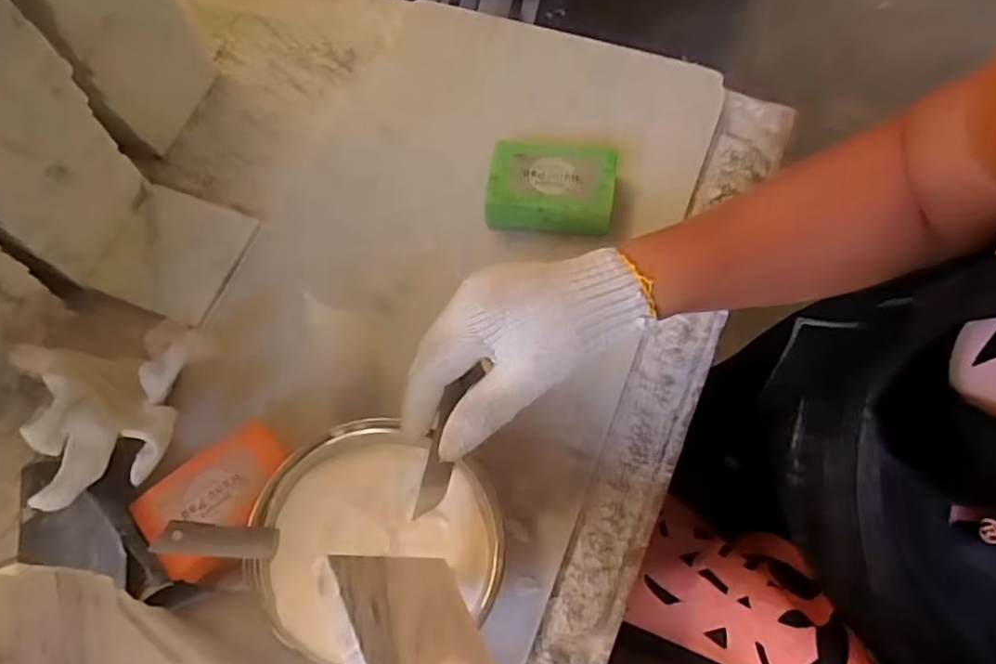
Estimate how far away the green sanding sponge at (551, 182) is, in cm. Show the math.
Opposite edges: (485, 188), (617, 188)
Physical size ≈ 9.9 cm
Apparent size = 617 - 485 = 132 px
Focal length ≈ 650 px
Distance from the camera = focal length * physical size / apparent size = 650 * 9.9 / 132 = 48.8 cm
